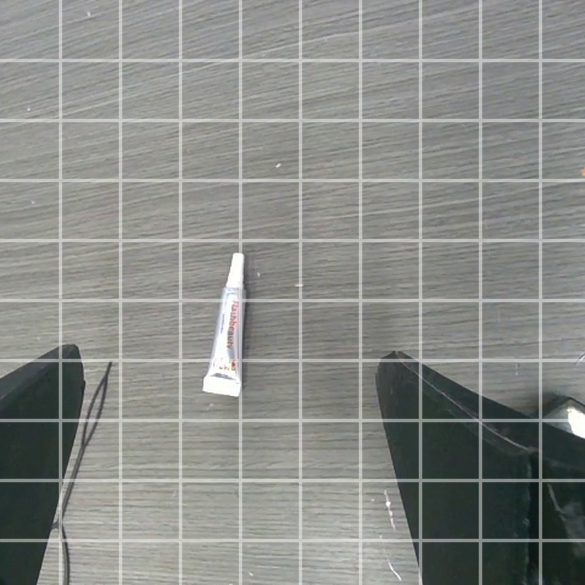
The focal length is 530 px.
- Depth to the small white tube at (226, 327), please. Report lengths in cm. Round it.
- 26 centimeters
